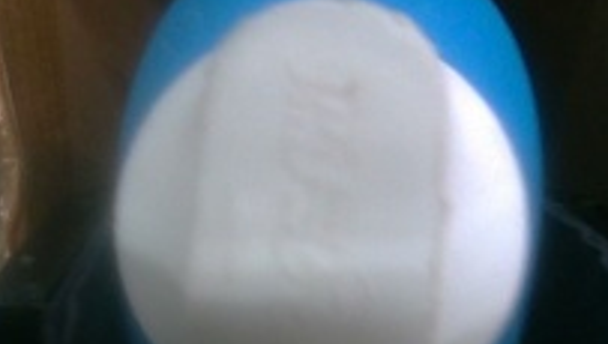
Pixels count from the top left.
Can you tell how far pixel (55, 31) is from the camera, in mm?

105

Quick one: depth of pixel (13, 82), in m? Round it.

0.09

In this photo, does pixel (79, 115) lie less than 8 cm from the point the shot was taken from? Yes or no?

no

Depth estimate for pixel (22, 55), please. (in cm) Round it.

9

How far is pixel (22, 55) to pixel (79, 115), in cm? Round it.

1

